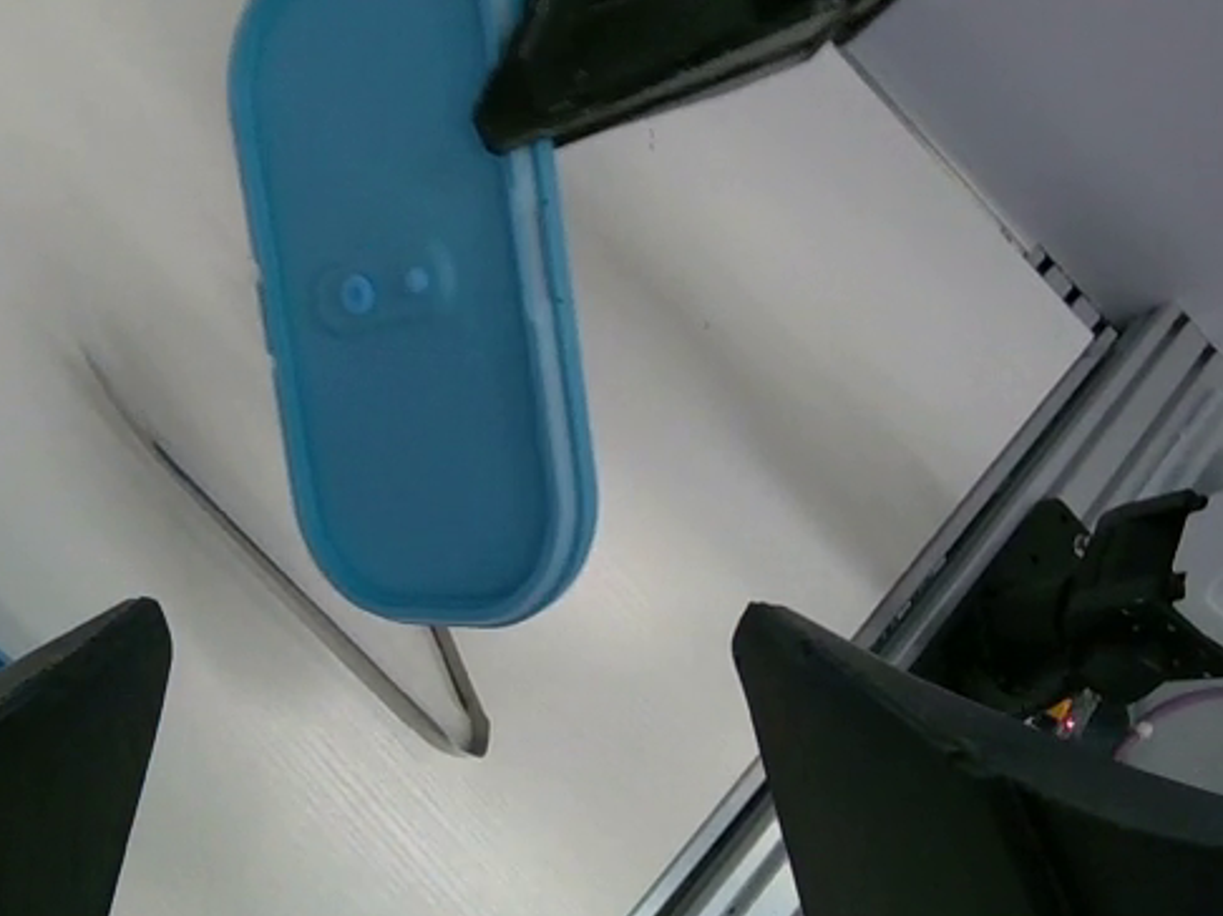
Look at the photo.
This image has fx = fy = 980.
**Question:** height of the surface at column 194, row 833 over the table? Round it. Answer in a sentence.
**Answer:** Relative to the table, the height of the surface at column 194, row 833 is 0 in.

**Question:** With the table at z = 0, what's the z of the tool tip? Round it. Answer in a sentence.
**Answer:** To bring its tips level with the table, the hand must descend 13 in.

